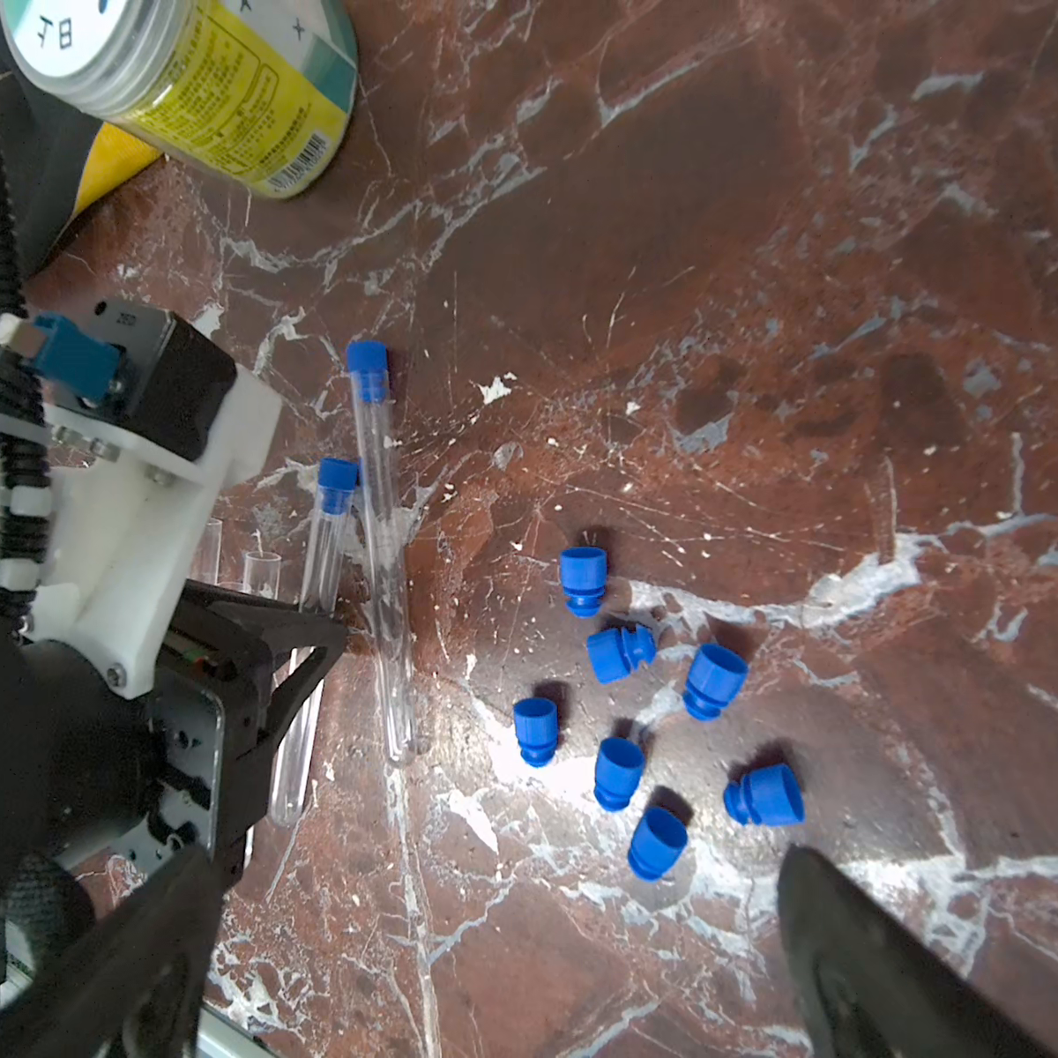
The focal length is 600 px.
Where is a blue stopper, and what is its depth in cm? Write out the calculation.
Position in the image: (762, 799)
Edges: (726, 807), (801, 791)
Size in the image = √((801 − 726)² + (807 − 791)²) = 77 px
Physical size ≈ 2.2 cm
Distance from the camera = focal length × physical size / size in the image = 600 × 2.2 / 77 = 17.1 cm
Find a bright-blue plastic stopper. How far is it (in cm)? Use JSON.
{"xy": [532, 714], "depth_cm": 21.0}
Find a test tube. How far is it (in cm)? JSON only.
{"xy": [368, 354], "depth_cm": 23.8}
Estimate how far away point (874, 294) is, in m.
0.169
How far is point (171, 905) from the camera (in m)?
0.082
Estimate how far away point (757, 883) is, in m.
0.194
